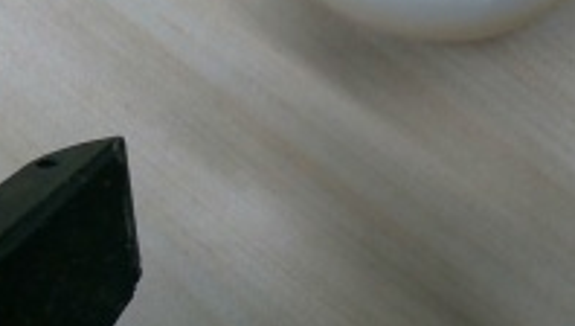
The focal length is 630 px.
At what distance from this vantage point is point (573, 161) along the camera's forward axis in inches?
4.98

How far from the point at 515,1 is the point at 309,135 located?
0.055 meters

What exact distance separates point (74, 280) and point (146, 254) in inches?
2.53

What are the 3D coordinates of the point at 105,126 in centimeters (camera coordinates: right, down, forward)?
(-3.8, -0.8, 14.0)

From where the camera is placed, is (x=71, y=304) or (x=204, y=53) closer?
(x=71, y=304)

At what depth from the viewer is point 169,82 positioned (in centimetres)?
13.6

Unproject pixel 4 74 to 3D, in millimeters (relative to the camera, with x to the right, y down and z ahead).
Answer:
(-59, -19, 142)

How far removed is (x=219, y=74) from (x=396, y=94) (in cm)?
3.7

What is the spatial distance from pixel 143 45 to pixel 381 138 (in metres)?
0.053

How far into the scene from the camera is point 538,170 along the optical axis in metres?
0.128

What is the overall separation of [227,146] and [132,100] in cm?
2.2

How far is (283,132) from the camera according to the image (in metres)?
0.135

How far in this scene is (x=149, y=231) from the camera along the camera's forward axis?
0.144m

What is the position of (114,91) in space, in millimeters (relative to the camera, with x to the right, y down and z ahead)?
(-36, -15, 139)

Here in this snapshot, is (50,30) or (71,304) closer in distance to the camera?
(71,304)

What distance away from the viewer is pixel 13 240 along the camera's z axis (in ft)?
0.236

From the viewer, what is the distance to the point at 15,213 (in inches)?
2.97

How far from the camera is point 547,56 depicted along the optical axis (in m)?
0.123

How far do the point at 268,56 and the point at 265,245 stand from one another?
1.60 inches

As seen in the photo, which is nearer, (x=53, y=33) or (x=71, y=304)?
(x=71, y=304)

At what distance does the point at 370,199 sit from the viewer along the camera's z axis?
0.135 metres
